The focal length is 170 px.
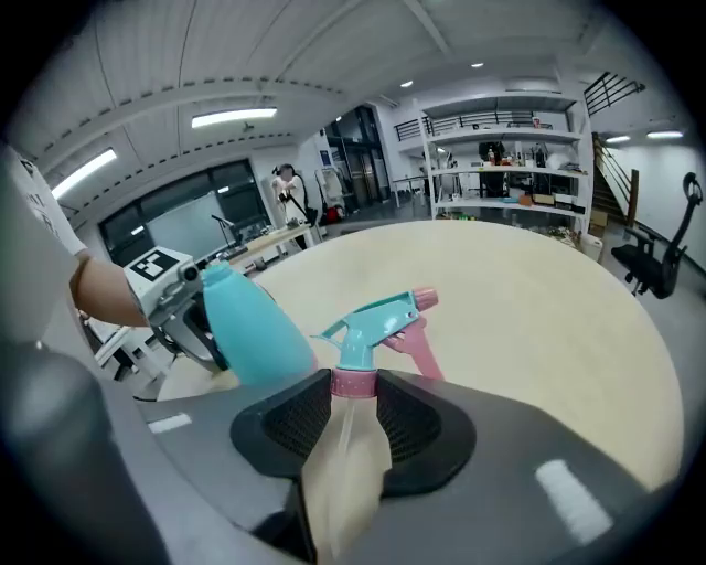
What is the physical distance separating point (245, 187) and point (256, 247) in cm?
316.2

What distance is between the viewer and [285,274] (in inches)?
19.99

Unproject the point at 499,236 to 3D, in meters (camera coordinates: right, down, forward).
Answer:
(0.416, -0.146, 0.377)

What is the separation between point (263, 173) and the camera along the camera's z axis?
3.102 m

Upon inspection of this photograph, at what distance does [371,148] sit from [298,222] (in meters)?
5.441

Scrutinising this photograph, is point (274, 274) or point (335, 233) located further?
point (335, 233)

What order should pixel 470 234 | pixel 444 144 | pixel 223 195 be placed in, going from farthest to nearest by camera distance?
pixel 223 195 > pixel 444 144 > pixel 470 234

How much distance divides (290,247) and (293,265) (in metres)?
3.472

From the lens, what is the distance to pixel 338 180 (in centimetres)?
405.9

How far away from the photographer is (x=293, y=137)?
121.47 inches

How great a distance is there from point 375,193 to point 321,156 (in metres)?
2.395

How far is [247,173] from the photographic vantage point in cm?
304.0

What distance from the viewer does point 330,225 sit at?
4103 millimetres

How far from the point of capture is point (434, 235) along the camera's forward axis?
49.2 cm

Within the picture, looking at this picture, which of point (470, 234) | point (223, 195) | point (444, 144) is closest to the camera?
point (470, 234)

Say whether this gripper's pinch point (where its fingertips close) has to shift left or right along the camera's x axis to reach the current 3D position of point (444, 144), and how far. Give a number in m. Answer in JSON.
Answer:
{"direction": "right", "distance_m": 1.219}

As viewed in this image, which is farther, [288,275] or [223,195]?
[223,195]

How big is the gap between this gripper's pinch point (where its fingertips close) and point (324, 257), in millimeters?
480

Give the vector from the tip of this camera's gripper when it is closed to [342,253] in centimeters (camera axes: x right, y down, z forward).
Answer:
(-3.0, -16.7, 43.8)

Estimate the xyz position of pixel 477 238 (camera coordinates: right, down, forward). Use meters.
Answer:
(0.353, -0.140, 0.405)

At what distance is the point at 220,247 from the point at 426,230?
13.682 feet

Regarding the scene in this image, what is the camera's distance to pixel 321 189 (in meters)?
3.992

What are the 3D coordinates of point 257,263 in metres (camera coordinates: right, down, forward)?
(-2.042, -0.524, 3.251)

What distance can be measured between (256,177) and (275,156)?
2.311 feet

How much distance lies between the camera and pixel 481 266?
294 millimetres

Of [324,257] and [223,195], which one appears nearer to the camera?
[324,257]
